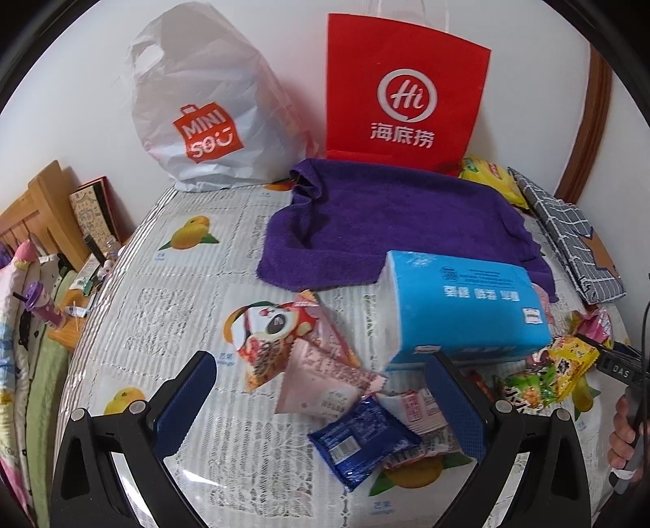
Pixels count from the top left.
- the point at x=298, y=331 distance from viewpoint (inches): 6.3
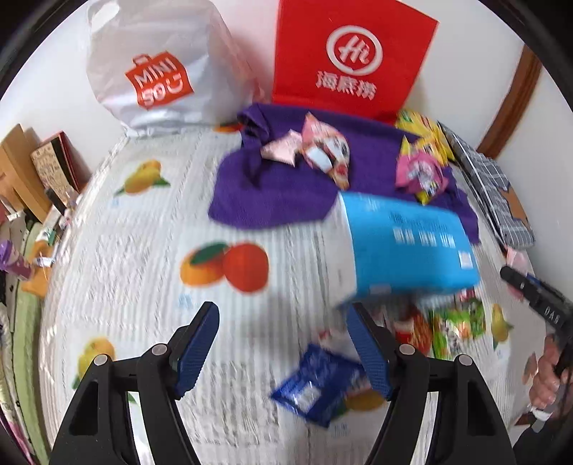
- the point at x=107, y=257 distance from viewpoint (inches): 7.2
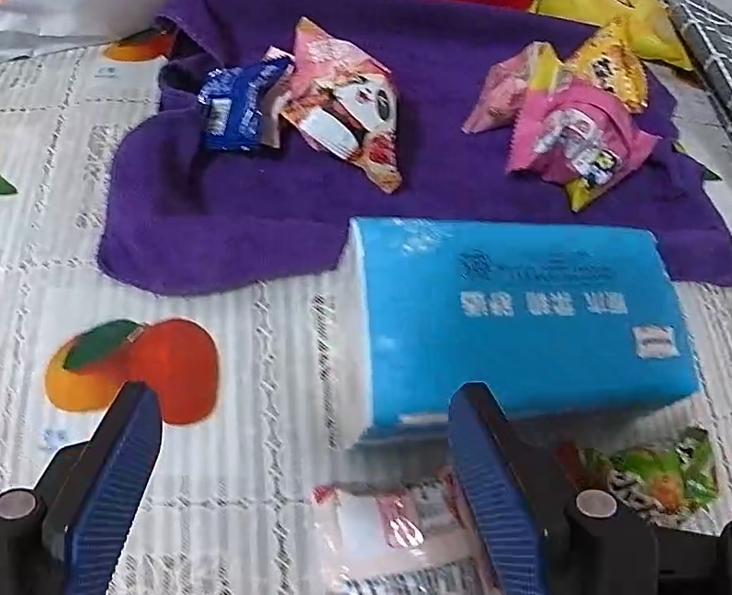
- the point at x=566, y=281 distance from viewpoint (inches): 9.0
